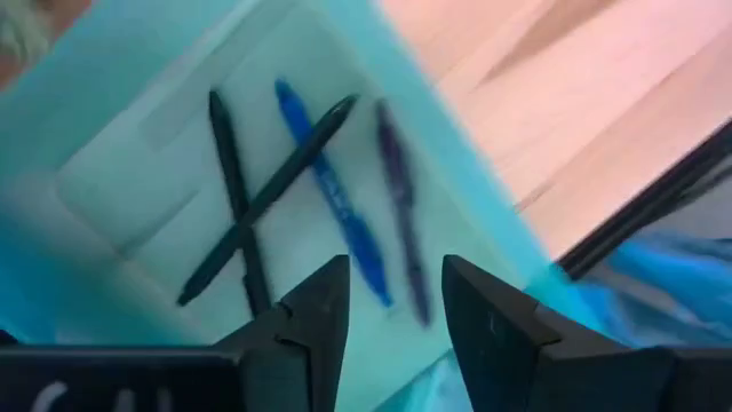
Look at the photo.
Find the depth of the spot at pixel column 494, row 95. No need to be exact.
about 21 centimeters

What's the depth of the spot at pixel column 299, row 216 in this frame? No need to be exact.
about 21 centimeters

What distance is the spot at pixel column 216, row 169 from the camera at? No need to be exact.
about 20 centimeters

Is it more than 31 centimeters from the camera to the spot at pixel column 137, row 82?
no

Depth reading at the spot at pixel column 601, row 136? No need to be exact.
about 22 centimeters

So how far away from us is the spot at pixel column 239, row 205 in this picture? No need to be exact.
about 21 centimeters

The spot at pixel column 268, row 189 — depth? No need to be exact.
about 21 centimeters

